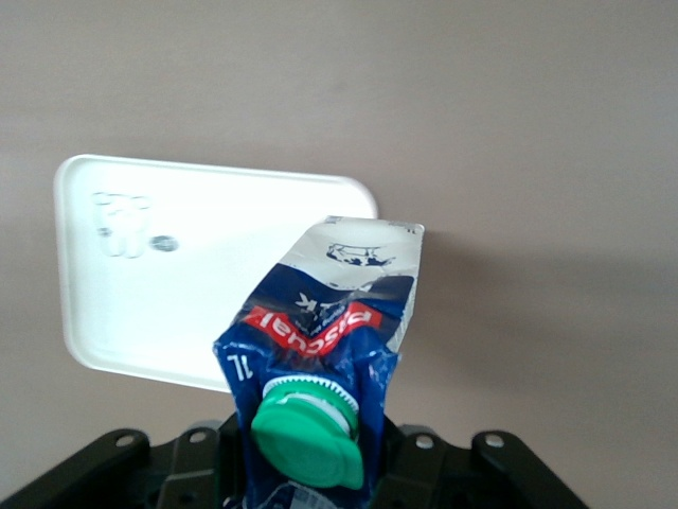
Is it the spot at pixel (480,56) or the spot at pixel (416,406) that's farther from the camera?
spot at pixel (416,406)
Need depth of the spot at pixel (271,182) from the camera. Give it in millimetres.
370
I want to know how far the spot at pixel (480,56) is from the spot at pixel (282,54). Give it in millimetres.
164
Measure how far the spot at pixel (198,37) and the spot at pixel (641,213) are from each other. Give it in millimetres.
402
What distance separates the spot at pixel (413,22) from the camera? Give it in millimetres.
328
Is the gap between the camera and the spot at pixel (641,213) smaller than 700 mm? Return a boolean.
True
Depth of the spot at pixel (198,37) from the viewer? Give it in millimetres.
357
